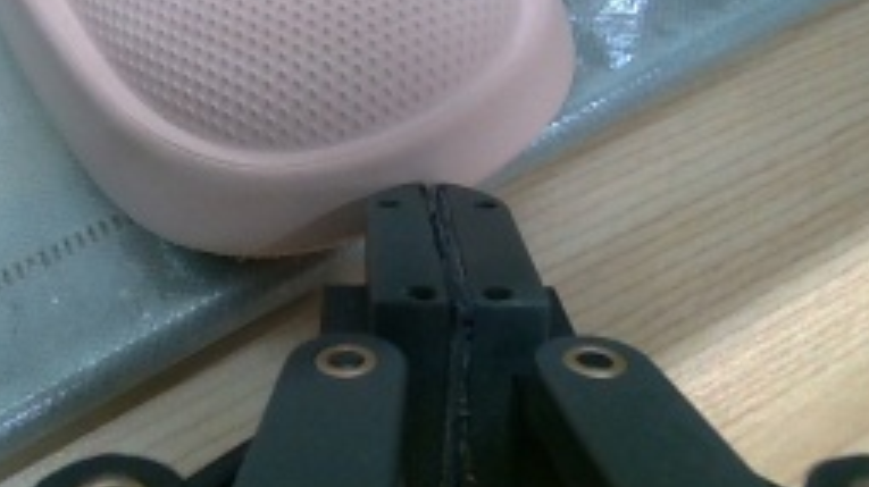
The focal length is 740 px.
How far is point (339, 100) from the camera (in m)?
0.106
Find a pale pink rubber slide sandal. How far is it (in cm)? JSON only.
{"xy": [277, 11], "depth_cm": 11.0}
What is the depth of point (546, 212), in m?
0.136
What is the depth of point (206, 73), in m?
0.106
